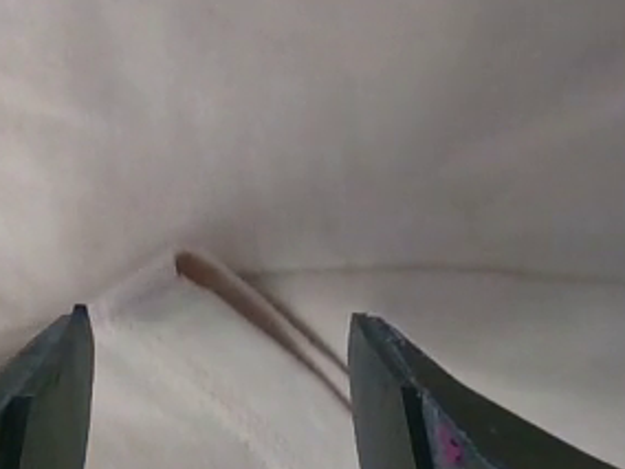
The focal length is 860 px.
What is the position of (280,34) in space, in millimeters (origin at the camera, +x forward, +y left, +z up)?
(165, 6, 39)

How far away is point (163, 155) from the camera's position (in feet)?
0.589

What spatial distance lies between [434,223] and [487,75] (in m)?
0.030

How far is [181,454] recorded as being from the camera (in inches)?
7.30

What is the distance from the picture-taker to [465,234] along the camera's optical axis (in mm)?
169

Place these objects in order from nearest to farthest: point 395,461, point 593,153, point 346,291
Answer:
1. point 395,461
2. point 593,153
3. point 346,291

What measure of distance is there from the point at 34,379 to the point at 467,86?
0.307 ft

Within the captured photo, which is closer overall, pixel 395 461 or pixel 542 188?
pixel 395 461

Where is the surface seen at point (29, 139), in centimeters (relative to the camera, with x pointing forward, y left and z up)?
(18.7, 6.3, 2.1)

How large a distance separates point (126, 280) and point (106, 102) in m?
0.038

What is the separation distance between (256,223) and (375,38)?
0.045m

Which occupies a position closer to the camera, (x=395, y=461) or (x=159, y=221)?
(x=395, y=461)

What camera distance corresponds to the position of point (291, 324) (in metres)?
0.181

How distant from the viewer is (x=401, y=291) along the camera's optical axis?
0.577 ft

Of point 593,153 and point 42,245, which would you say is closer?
point 593,153

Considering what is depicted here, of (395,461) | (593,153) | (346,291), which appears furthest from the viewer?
(346,291)

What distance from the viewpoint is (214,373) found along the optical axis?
180 mm

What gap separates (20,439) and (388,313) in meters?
0.097

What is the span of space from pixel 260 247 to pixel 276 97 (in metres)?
0.032

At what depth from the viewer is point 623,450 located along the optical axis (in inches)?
6.88

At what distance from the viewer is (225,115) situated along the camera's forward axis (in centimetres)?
17.3

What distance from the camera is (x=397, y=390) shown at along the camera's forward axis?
0.111 m

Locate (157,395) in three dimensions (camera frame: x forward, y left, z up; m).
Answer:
(0.183, 0.033, -0.034)
